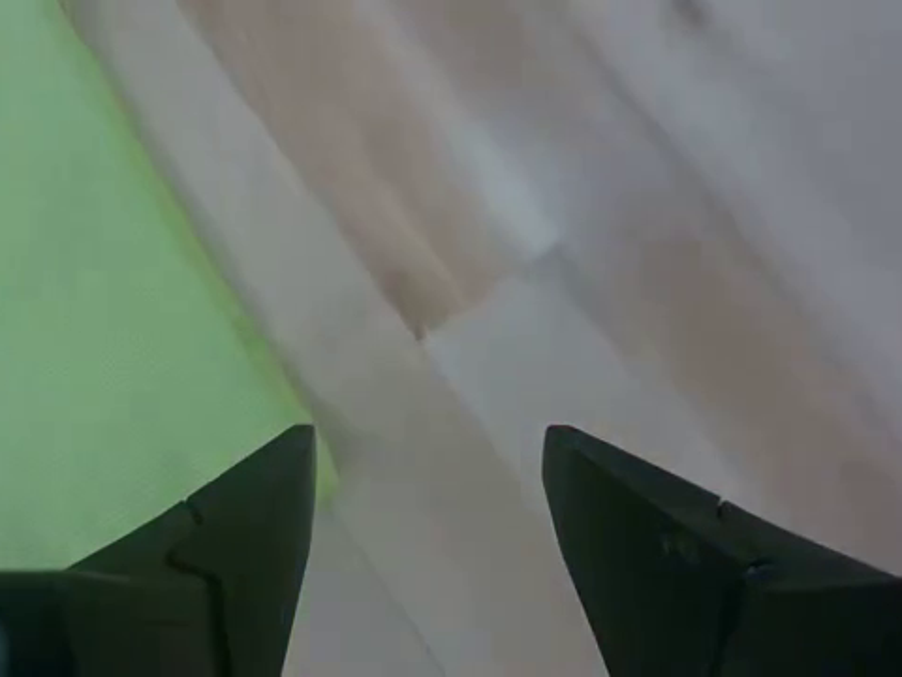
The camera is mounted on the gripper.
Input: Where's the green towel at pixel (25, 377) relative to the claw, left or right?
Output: left
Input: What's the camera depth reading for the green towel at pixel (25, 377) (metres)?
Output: approx. 0.170 m
